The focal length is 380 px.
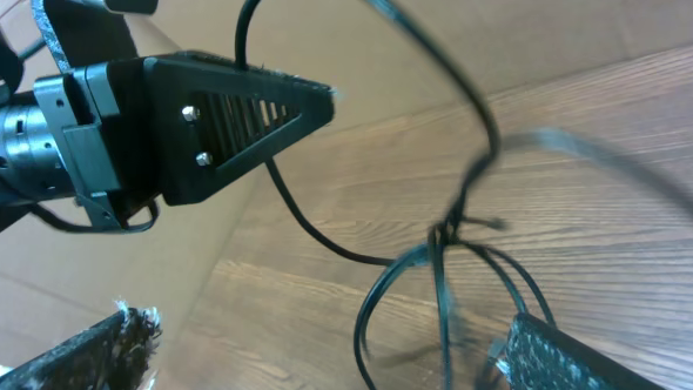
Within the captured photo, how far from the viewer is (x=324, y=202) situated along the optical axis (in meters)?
0.821

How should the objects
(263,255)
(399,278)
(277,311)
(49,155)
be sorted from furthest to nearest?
(263,255)
(277,311)
(399,278)
(49,155)

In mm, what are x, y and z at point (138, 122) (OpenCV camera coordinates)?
(-88, -31, 158)

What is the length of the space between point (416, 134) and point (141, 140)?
2.053ft

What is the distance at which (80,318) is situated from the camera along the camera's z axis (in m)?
0.810

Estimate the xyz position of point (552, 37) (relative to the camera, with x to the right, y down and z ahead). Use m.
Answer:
(0.287, -0.221, 0.535)

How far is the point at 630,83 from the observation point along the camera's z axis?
0.499 metres

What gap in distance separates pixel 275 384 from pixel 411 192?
394 mm

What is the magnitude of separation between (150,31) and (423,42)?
0.679 metres

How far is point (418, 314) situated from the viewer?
52.1 cm

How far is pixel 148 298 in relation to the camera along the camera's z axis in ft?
2.971

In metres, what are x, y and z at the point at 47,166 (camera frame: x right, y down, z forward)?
(-0.136, -0.013, 0.167)

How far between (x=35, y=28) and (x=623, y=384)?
1054mm

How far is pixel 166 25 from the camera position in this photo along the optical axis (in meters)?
0.872

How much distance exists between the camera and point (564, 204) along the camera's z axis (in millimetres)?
470

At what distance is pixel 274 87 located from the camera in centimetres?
16.7

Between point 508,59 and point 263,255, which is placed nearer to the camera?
point 508,59

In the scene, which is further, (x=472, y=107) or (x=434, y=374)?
(x=472, y=107)

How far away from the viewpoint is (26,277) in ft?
2.461

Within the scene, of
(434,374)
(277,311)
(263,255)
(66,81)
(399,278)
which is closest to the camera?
(66,81)

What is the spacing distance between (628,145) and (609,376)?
1.622 feet

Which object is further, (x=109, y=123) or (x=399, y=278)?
(x=399, y=278)

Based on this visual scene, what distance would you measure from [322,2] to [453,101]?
294mm
